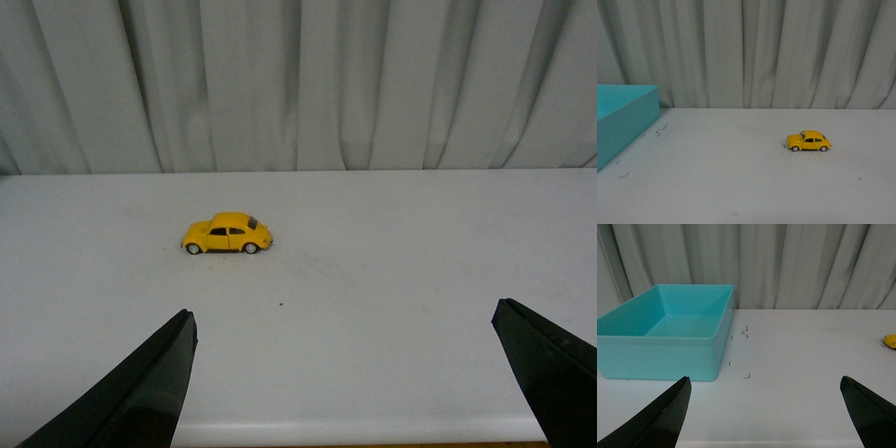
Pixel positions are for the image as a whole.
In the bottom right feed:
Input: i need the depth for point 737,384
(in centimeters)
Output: ~37.3 cm.
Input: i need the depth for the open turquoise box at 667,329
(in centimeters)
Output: ~54.2 cm.
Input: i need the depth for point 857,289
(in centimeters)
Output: ~59.2 cm.
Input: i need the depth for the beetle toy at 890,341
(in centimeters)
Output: ~47.4 cm.
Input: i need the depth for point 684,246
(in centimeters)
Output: ~52.0 cm.
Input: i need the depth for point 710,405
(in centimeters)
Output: ~32.9 cm.
